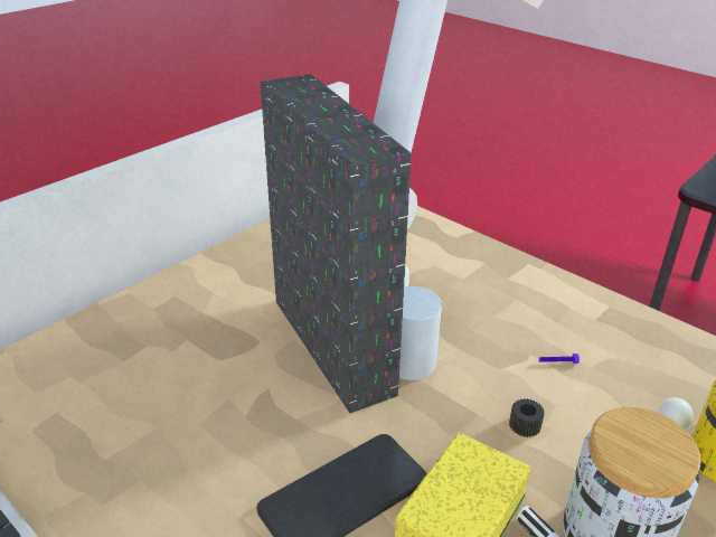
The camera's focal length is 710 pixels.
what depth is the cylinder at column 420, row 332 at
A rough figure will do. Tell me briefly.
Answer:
729 millimetres or so.
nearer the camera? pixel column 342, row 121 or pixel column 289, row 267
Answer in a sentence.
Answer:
That would be pixel column 342, row 121.
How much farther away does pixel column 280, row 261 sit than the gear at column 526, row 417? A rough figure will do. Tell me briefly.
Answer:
Approximately 125 millimetres.
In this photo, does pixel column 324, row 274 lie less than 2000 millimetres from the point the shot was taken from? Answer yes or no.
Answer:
Yes.
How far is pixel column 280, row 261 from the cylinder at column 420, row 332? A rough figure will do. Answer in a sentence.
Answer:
The distance is about 191 millimetres.
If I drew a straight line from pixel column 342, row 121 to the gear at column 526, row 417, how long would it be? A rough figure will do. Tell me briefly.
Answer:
Close to 335 millimetres.
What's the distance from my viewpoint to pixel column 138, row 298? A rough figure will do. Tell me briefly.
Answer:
Somewhere near 885 millimetres.
